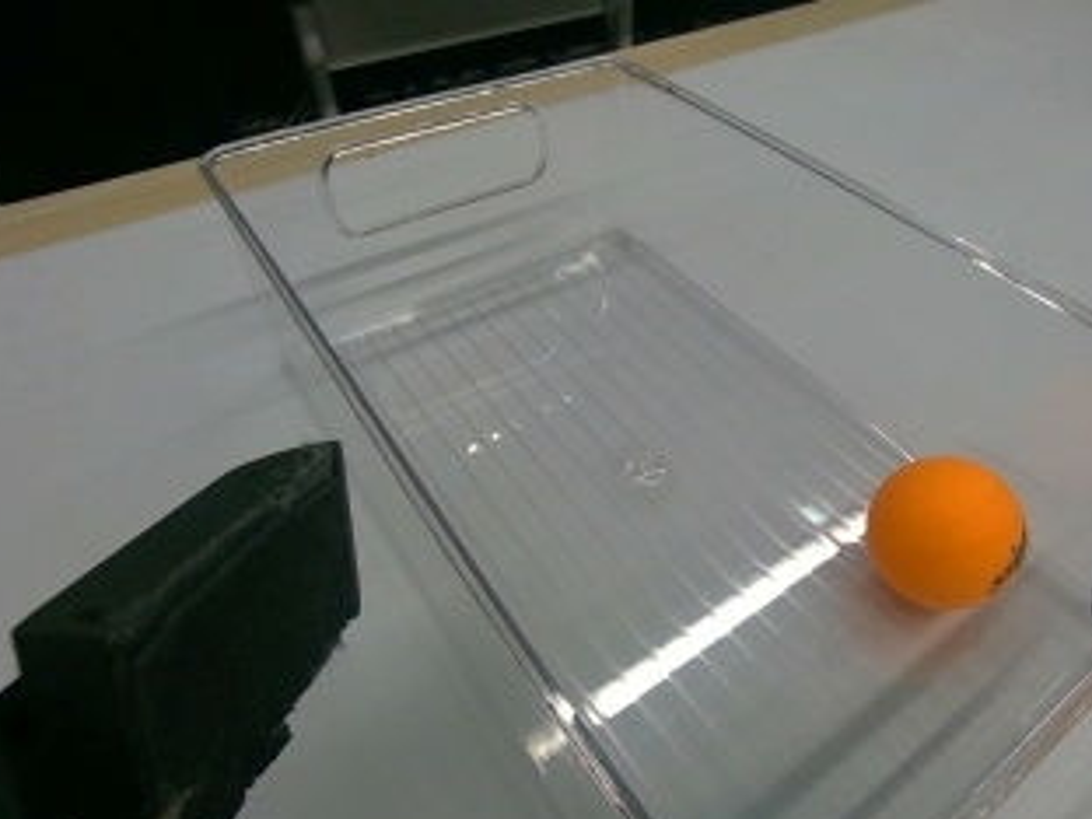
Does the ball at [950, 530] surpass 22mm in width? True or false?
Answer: true
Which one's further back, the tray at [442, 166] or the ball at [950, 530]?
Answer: the tray
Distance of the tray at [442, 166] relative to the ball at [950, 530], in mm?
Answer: 322mm
